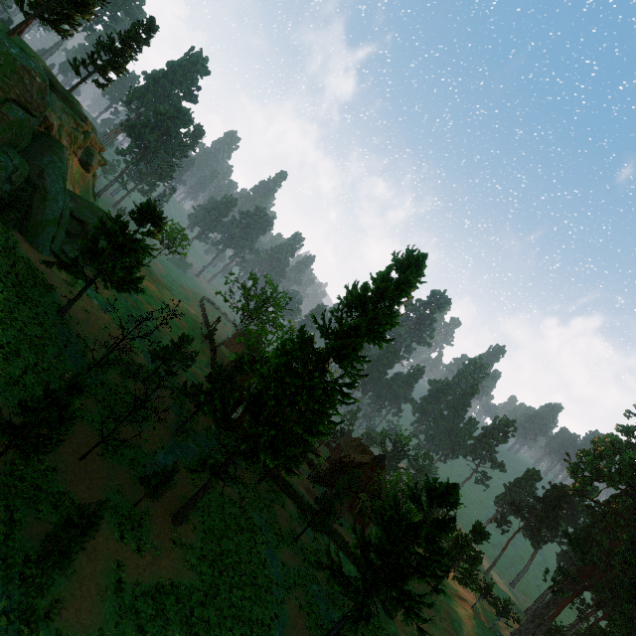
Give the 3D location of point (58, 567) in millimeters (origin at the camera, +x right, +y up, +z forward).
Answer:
(-11607, -11163, 14203)

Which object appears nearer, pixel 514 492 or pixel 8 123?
pixel 8 123

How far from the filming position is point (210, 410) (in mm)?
22766

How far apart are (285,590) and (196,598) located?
7629 millimetres

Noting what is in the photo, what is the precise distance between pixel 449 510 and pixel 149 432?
907 inches

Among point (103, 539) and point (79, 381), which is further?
point (103, 539)

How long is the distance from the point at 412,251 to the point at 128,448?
24459 millimetres

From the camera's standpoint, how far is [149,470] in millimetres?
23000

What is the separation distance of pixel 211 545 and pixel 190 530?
180 centimetres

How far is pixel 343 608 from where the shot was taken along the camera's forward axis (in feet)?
87.5

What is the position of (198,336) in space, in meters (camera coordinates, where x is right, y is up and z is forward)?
(-20.89, -3.21, 55.47)

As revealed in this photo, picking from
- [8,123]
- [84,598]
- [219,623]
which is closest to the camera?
[84,598]

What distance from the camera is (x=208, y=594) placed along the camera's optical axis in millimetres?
19234

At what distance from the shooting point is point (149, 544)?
61.9ft

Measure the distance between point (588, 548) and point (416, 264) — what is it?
72.3 metres

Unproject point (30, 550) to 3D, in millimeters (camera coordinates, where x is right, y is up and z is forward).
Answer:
(-12475, -10062, 13789)

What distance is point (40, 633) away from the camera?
38.9 ft

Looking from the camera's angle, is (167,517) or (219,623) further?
(167,517)

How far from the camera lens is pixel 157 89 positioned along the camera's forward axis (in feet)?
256

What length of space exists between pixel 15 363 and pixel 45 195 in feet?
61.1

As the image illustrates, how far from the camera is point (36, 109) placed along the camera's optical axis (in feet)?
86.5

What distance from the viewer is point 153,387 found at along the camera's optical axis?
31266mm

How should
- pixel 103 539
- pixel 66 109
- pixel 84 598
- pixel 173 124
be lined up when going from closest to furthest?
1. pixel 84 598
2. pixel 103 539
3. pixel 66 109
4. pixel 173 124
